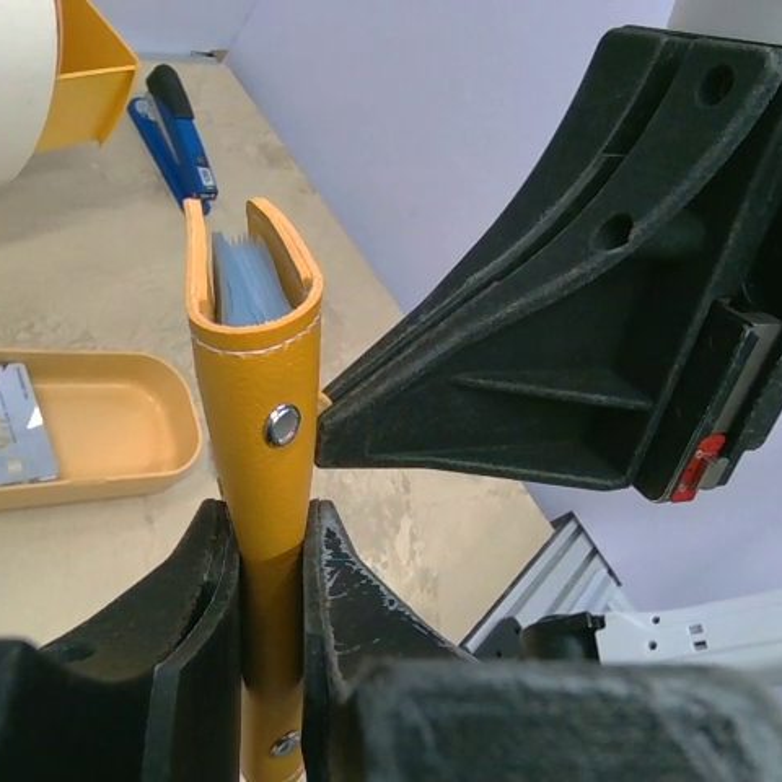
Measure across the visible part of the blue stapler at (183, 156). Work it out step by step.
True size ≈ 14.3 cm
Edges: (146, 82), (209, 208)
Size in the image = √((209 − 146)² + (208 − 82)²) = 141 px
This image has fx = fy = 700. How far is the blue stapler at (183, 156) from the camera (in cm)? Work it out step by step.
Depth = focal length × true size / size in the image = 700 × 14.3 / 141 = 71.0 cm
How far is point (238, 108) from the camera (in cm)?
85.9
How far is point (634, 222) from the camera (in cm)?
14.2
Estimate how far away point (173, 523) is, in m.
0.53
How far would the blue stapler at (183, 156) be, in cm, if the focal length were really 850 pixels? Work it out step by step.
Depth = focal length × true size / size in the image = 850 × 14.3 / 141 = 86.2 cm
